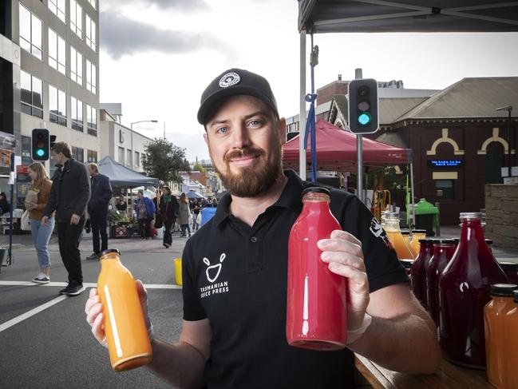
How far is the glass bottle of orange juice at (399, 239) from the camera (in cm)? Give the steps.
Endpoints: (386, 211), (406, 259)
Actual size ≈ 33.6 cm
Apparent size = √((406 − 386)² + (259 − 211)²) = 52 px
Focal length ≈ 440 px
Distance = focal length × actual size ÷ apparent size = 440 × 33.6 ÷ 52 = 284.3 cm
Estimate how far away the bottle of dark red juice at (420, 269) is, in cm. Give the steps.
Endpoints: (430, 239), (422, 306)
Actual size ≈ 29.8 cm
Apparent size = √((430 − 422)² + (306 − 239)²) = 67 px
Distance = focal length × actual size ÷ apparent size = 440 × 29.8 ÷ 67 = 195.7 cm
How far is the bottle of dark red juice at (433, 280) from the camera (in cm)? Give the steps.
Endpoints: (453, 239), (435, 322)
Actual size ≈ 34.2 cm
Apparent size = √((453 − 435)² + (322 − 239)²) = 85 px
Distance = focal length × actual size ÷ apparent size = 440 × 34.2 ÷ 85 = 177.0 cm
